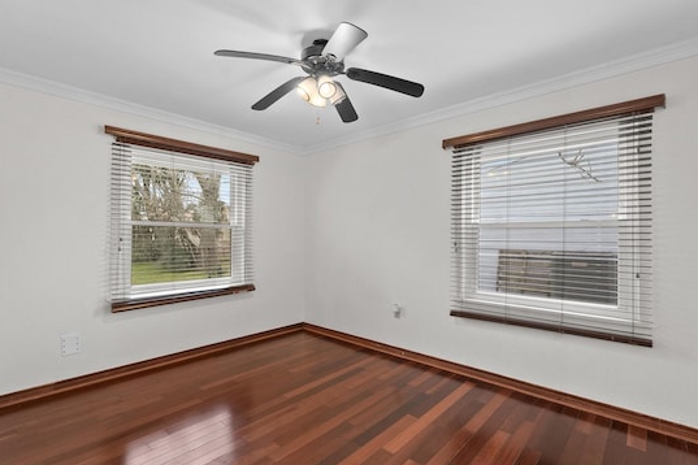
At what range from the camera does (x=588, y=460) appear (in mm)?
1930

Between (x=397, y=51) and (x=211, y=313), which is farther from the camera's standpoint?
(x=211, y=313)

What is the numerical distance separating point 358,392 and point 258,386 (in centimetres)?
79

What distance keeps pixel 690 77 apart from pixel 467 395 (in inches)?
98.9

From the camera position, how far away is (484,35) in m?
2.12

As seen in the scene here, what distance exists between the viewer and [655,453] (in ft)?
6.52

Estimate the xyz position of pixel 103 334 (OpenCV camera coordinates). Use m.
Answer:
(-2.02, 0.84, 3.05)

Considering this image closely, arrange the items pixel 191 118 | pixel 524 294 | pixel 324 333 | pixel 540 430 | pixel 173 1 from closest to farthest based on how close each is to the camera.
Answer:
pixel 173 1
pixel 540 430
pixel 524 294
pixel 191 118
pixel 324 333

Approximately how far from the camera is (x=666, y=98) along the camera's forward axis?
2244 millimetres

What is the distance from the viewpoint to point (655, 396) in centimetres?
226

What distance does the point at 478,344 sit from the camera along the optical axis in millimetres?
3071

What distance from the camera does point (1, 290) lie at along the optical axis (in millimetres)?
2589

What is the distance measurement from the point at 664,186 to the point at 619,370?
1.23 meters

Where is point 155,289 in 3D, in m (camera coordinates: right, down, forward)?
(-1.78, 0.52, 3.41)

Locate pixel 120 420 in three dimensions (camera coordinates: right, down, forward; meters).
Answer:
(-1.47, 1.21, 2.38)

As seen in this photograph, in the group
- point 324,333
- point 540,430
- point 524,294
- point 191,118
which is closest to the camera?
point 540,430

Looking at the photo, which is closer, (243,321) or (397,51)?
(397,51)

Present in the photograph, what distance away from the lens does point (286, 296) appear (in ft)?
14.6

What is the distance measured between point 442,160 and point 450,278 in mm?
1078

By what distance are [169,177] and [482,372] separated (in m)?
3.32

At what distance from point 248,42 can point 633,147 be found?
2526 millimetres

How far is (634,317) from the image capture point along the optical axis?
7.72 ft

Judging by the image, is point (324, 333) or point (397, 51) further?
point (324, 333)
